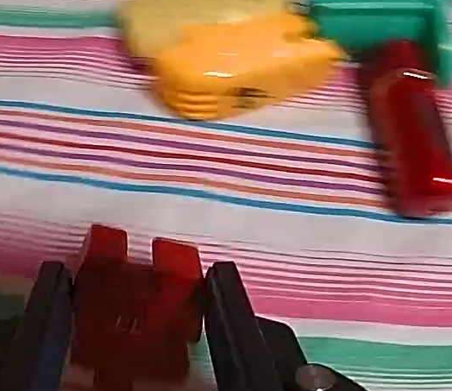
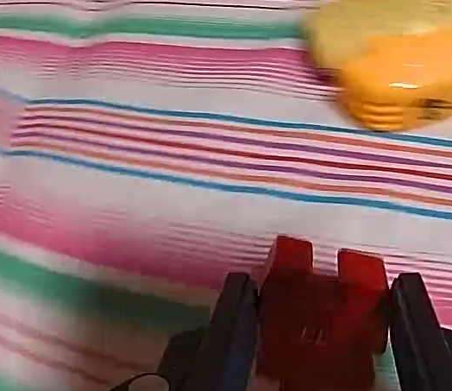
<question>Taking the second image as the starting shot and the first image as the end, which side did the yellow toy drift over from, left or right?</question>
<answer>Right</answer>
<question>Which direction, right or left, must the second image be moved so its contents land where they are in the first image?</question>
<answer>Left</answer>
